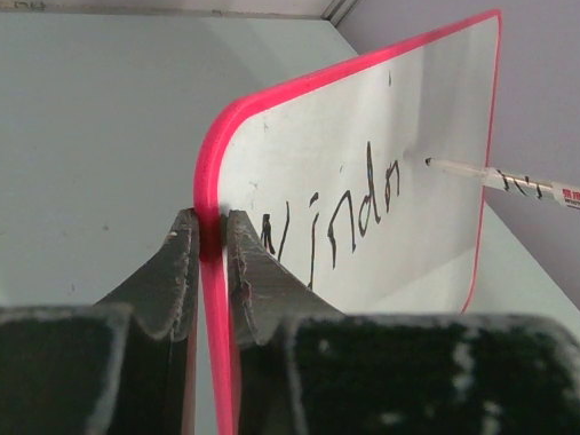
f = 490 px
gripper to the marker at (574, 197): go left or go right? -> right
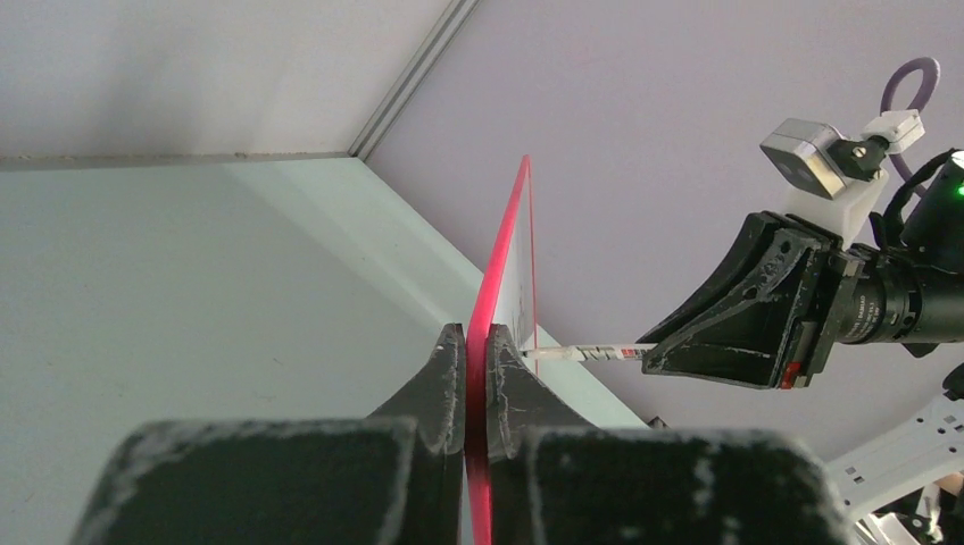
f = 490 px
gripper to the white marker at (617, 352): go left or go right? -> right
